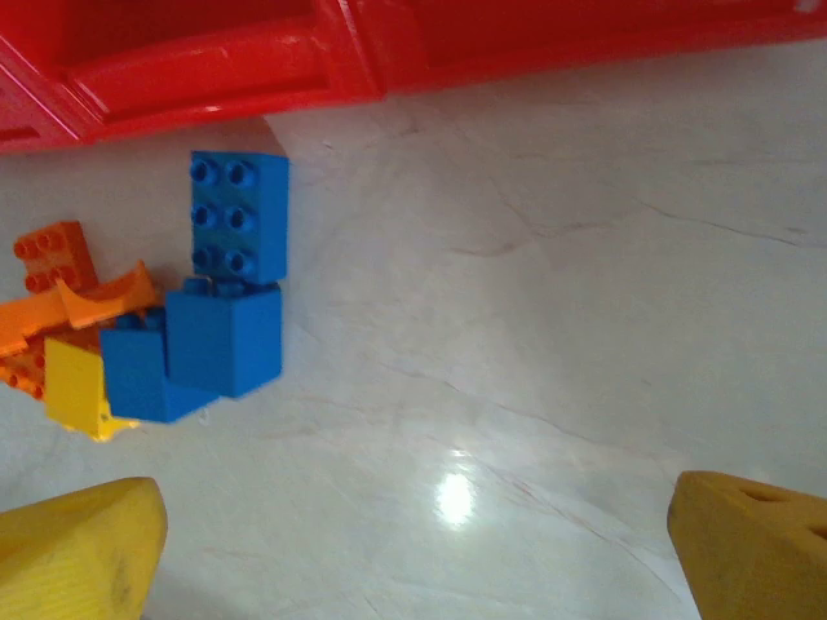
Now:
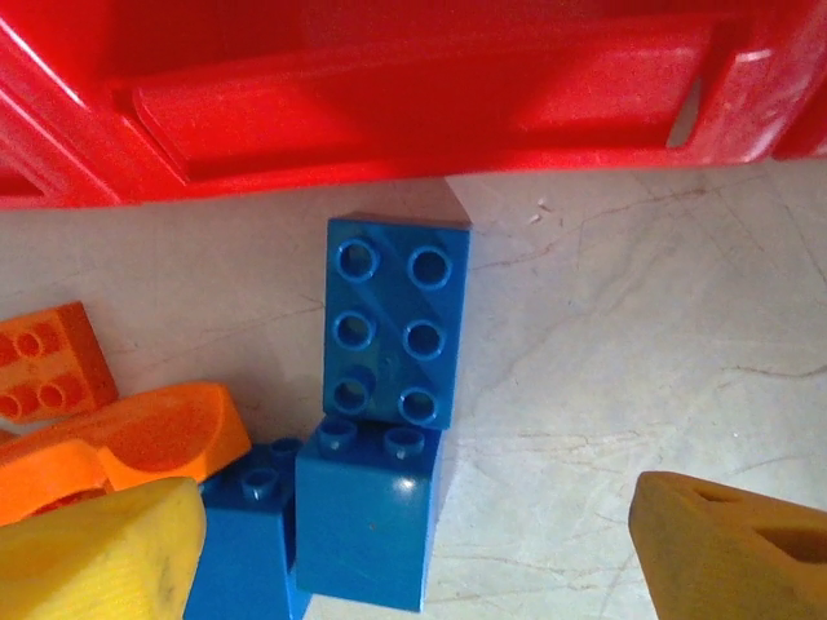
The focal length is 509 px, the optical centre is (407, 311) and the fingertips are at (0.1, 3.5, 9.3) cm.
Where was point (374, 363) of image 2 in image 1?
[220, 241]
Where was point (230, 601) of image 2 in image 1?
[134, 395]
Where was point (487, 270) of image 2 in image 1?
[300, 189]
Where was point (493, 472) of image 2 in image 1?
[314, 333]
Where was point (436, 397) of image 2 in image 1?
[247, 257]
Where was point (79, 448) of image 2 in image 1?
[54, 295]
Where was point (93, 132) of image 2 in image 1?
[54, 96]
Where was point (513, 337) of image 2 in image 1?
[318, 234]
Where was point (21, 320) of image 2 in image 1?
[41, 230]
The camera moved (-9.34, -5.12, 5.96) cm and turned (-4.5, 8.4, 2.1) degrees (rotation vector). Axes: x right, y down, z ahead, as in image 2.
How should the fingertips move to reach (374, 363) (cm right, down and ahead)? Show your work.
Match in image 1: (220, 241)
Lens distortion: small
With the camera's turn undone = (220, 241) rotated by (4.5, -8.4, -2.1) degrees = (123, 202)
Shift in x = 123 - 374 = -251 px
Pixels from centre = 123 - 407 = -284 px
Depth = (focal length * move right - pixels from centre * move ahead) / shift = (509 * (-9.34) - (-284) * 5.96) / (-251) = (-4754.06 - (-1692.64)) / (-251) = -3061.42 / (-251) = 12.2 cm
Right of the camera = (x - centre x) * depth / focal length = (374 - 407) * 12.2 / 509 = -0.8 cm
Down from the camera = (y - centre y) * depth / focal length = (363 - 311) * 12.2 / 509 = 1.2 cm
Offset = (right, down, depth) - fingertips = (-0.8, 1.2, 12.2) - (0.1, 3.5, 9.3) = (-0.9, -2.3, 2.9) cm
Between the fingers? no
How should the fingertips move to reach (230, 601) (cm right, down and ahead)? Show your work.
Match in image 1: (134, 395)
Lens distortion: small
With the camera's turn undone = (134, 395) rotated by (4.5, -8.4, -2.1) degrees = (36, 373)
Shift in y = 373 - 601 = -228 px
Pixels from centre = 373 - 311 = 62 px
Depth = (focal length * move down - pixels from centre * move ahead) / shift = (509 * (-5.12) - 62 * 5.96) / (-228) = (-2606.08 - 369.52) / (-228) = -2975.6 / (-228) = 13.1 cm
Right of the camera = (x - centre x) * depth / focal length = (230 - 407) * 13.1 / 509 = -4.6 cm
Down from the camera = (y - centre y) * depth / focal length = (601 - 311) * 13.1 / 509 = 7.5 cm
Offset = (right, down, depth) - fingertips = (-4.6, 7.5, 13.1) - (0.1, 3.5, 9.3) = (-4.7, 4.0, 3.8) cm
Between the fingers? no
